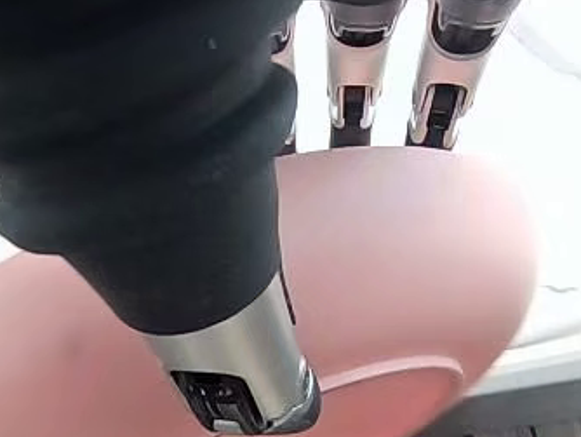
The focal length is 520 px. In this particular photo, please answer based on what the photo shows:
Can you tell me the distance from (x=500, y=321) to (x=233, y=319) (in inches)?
3.80

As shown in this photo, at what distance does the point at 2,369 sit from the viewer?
0.360ft

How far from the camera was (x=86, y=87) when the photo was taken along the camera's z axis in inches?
1.80

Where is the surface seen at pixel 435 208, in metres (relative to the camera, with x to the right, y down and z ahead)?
(0.033, -0.002, 0.121)

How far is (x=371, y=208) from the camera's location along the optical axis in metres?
0.115

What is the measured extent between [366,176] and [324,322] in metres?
0.034

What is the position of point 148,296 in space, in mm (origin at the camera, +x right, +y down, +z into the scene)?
(-17, 10, 64)

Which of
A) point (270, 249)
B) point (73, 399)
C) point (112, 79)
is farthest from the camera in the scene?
point (73, 399)

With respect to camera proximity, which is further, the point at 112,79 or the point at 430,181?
the point at 430,181

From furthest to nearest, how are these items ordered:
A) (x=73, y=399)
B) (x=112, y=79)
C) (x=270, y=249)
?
(x=73, y=399) → (x=270, y=249) → (x=112, y=79)

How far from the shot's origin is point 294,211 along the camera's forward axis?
109 mm

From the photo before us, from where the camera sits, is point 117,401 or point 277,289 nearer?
point 277,289

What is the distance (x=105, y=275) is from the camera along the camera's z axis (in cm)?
6.1

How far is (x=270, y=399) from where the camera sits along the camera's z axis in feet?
0.271

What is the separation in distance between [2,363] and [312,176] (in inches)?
3.07

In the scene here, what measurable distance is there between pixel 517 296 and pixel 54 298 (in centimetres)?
11.4

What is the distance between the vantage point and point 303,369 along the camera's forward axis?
8.9cm

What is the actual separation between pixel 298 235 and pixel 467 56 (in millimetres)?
63

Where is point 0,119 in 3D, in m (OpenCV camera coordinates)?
(-0.025, -0.008, 0.047)

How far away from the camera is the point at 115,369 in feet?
0.367

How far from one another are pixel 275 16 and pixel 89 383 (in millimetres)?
89

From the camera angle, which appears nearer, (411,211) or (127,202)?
(127,202)

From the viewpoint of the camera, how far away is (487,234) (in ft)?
0.418
